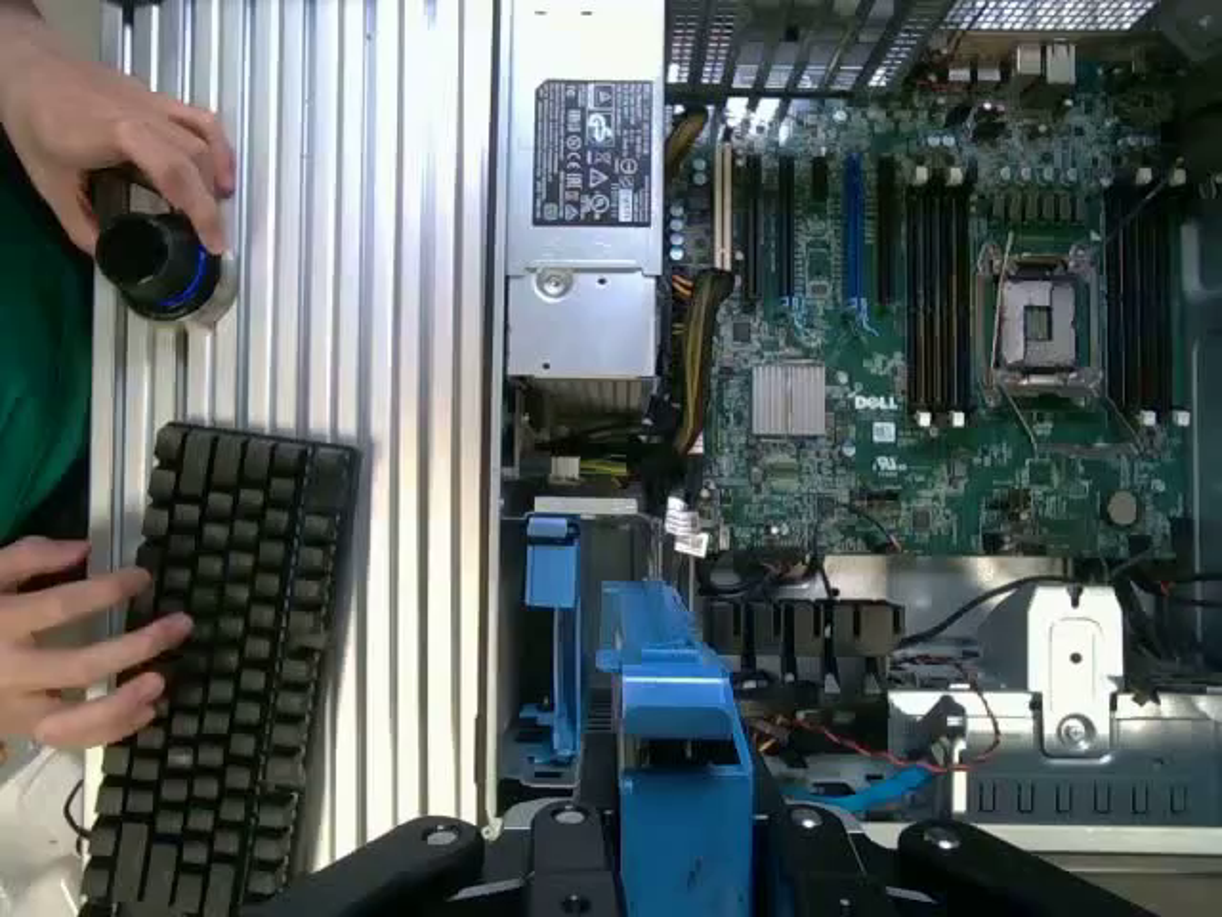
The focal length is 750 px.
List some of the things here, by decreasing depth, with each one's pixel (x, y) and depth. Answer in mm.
green computer motherboard: [856, 407], 454 mm
black keyboard: [199, 809], 436 mm

